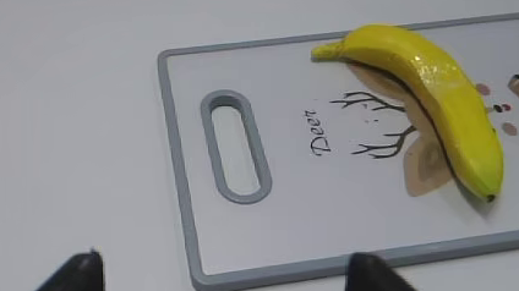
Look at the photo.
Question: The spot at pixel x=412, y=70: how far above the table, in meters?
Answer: 0.028 m

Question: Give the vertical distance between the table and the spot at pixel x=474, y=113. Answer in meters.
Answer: 0.032 m

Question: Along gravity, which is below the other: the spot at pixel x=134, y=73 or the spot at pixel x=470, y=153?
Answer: the spot at pixel x=134, y=73

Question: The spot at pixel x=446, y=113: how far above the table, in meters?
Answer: 0.029 m

